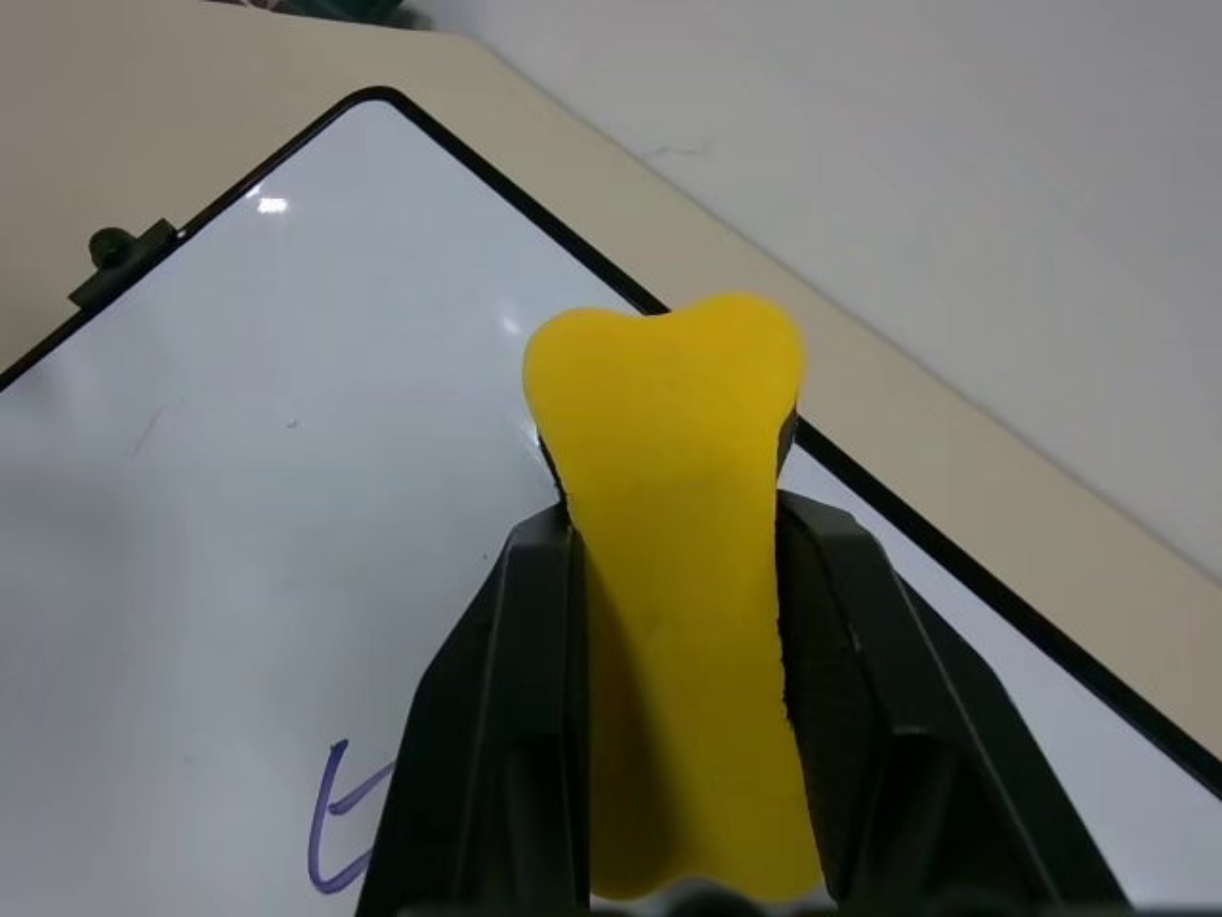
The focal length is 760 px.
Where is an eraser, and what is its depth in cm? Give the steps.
Position in the image: (673, 575)
Edge pixels: (660, 315), (692, 878)
Size in the image = sqrt((692 - 660)^2 + (878 - 315)^2) = 564 px
True size: about 6.4 cm
Distance from the camera = focal length * true size / size in the image = 760 * 6.4 / 564 = 8.6 cm
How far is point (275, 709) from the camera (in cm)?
14.6
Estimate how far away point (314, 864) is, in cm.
13.5
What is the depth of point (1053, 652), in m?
0.13
